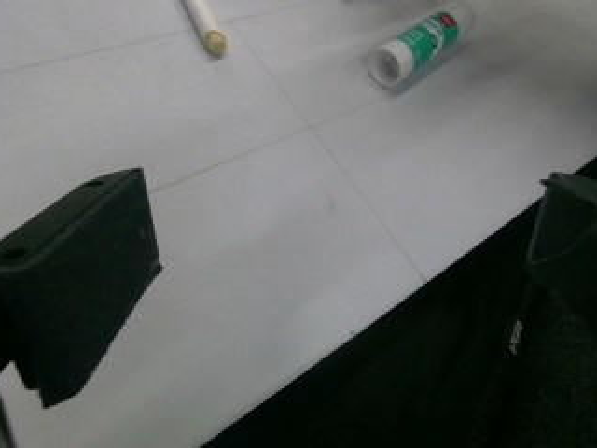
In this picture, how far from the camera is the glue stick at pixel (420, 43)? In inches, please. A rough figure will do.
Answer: about 10 in
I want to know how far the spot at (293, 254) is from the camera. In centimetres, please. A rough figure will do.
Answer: about 20 cm
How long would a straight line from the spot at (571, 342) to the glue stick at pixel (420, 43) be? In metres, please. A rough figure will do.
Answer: about 0.20 m
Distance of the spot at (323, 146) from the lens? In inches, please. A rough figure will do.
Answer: about 9 in
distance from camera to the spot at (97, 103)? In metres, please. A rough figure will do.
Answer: about 0.21 m
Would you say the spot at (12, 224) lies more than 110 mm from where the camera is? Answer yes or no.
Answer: yes
